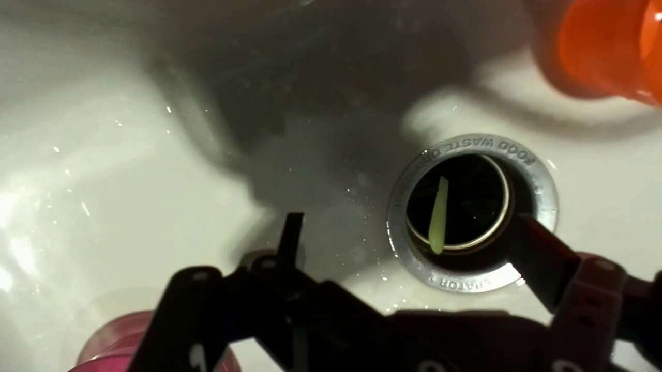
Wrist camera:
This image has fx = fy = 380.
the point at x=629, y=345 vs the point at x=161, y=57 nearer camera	The point at x=161, y=57
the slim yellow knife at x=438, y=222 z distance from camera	264 millimeters
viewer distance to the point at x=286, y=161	246 millimeters
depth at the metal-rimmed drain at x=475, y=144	244 millimeters
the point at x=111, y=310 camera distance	267 millimeters
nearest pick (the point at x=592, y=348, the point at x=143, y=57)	The point at x=592, y=348
